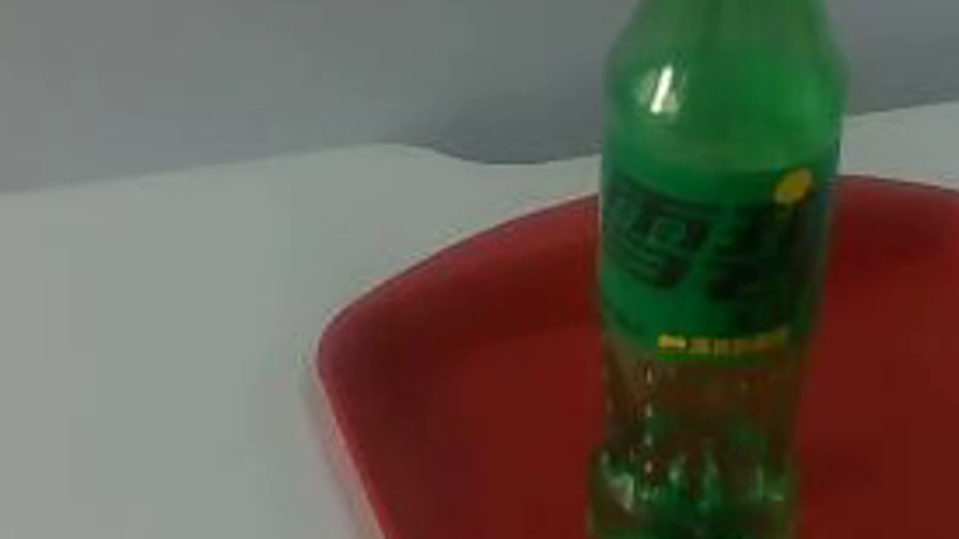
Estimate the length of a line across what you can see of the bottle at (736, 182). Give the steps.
Real span ≈ 5.7 cm
Edge pixels: (605, 176), (832, 187)
Apparent span = √((832 − 605)² + (187 − 176)²) = 227 px
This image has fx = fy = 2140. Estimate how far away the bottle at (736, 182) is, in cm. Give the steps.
Distance from the camera = focal length × real span / apparent span = 2140 × 5.7 / 227 = 53.7 cm
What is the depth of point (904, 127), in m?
0.82
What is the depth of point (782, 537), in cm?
62.7
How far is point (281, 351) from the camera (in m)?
0.71
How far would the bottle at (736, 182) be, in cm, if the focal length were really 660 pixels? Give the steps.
Distance from the camera = focal length × real span / apparent span = 660 × 5.7 / 227 = 16.6 cm
